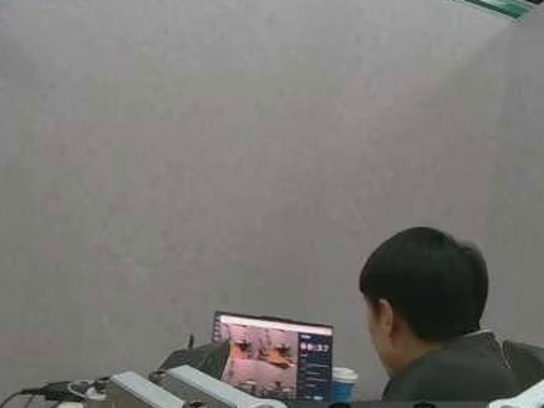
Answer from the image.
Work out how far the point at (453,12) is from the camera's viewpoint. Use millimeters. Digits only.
1998

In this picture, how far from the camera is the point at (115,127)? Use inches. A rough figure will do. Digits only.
69

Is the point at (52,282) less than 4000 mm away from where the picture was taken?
yes

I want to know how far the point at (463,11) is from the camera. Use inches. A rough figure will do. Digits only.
78

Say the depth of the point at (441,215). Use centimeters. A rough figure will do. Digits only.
195

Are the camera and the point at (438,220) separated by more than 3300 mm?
no

